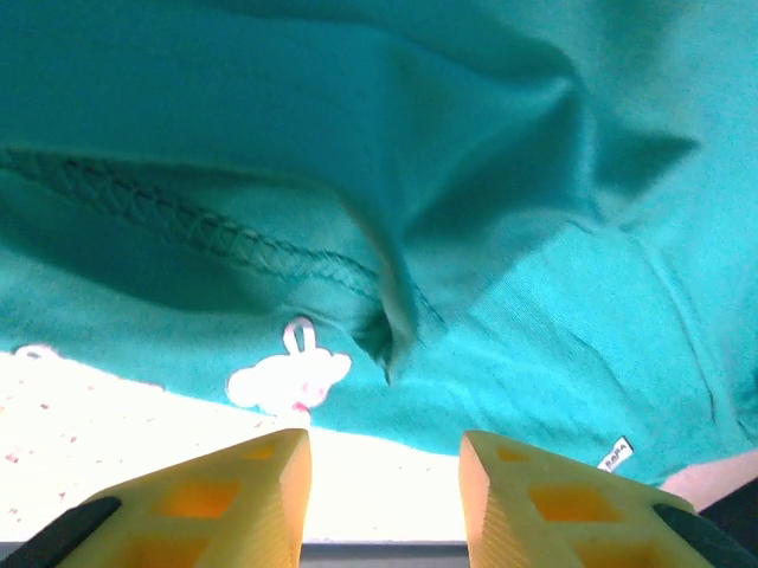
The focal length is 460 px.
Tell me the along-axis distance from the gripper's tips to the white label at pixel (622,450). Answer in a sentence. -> The along-axis distance from the fingertips to the white label at pixel (622,450) works out to 13 centimetres.
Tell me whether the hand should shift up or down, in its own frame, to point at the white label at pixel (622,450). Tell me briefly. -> It's down in the gripper's frame.
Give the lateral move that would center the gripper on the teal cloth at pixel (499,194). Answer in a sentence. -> The lateral move that lines the hand up with the teal cloth at pixel (499,194) is 3 centimetres to the right.
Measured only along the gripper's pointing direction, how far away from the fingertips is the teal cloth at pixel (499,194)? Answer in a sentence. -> The fingertips would come level with the teal cloth at pixel (499,194) after a forward move of 5 centimetres.
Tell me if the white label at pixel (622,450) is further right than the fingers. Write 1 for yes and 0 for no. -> 1
